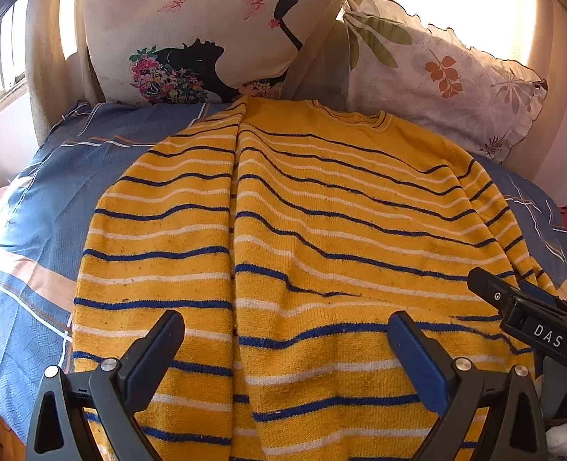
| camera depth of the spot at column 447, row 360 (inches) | 2.5 |
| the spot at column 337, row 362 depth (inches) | 4.1 |
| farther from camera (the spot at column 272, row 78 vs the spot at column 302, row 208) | spot at column 272, row 78 |
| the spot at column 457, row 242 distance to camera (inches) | 7.8 |
